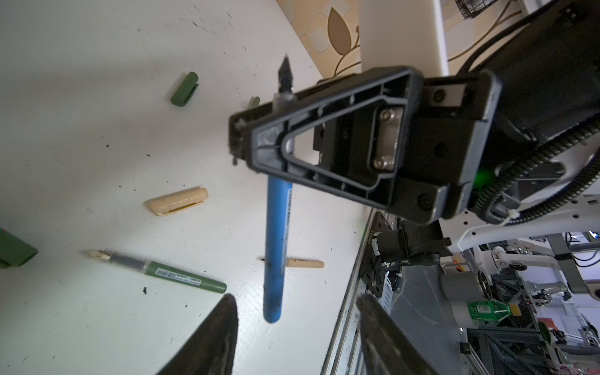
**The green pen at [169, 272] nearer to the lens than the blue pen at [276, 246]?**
no

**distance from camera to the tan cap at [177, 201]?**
approx. 22.6 centimetres

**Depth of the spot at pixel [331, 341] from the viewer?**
approx. 32.1 centimetres

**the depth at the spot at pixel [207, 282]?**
approx. 22.1 centimetres

